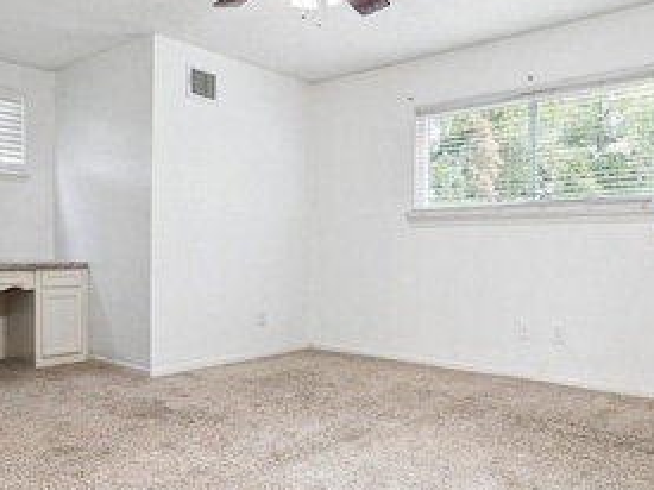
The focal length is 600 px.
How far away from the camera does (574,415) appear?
11.0 ft

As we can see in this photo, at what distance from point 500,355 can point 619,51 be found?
2.18 meters

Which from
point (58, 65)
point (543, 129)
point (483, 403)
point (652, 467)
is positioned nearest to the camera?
point (652, 467)

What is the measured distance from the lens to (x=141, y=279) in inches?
173

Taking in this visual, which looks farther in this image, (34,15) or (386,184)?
(386,184)

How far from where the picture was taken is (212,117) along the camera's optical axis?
4.75 m

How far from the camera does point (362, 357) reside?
5.07m

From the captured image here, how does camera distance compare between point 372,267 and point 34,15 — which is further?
point 372,267

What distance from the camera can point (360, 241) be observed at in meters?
5.26

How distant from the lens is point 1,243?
4.92 metres

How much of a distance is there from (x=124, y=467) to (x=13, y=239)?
328 cm

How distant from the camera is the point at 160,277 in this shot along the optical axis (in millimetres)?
4363

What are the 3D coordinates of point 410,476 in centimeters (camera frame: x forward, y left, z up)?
(242, -33, -94)

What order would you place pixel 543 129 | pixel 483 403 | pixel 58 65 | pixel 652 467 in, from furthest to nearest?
1. pixel 58 65
2. pixel 543 129
3. pixel 483 403
4. pixel 652 467

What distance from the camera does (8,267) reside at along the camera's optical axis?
4.36 m

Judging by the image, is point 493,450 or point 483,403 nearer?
point 493,450

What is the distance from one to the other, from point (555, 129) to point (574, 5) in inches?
31.4

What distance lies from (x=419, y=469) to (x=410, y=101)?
127 inches

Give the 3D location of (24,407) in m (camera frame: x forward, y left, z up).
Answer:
(3.34, 1.74, -0.94)

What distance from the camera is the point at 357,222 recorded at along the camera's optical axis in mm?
5278

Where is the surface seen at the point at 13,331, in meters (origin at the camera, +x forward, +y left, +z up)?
(4.98, 2.69, -0.74)

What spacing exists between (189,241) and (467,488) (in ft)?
9.64

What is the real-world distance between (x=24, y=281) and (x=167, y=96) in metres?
1.79
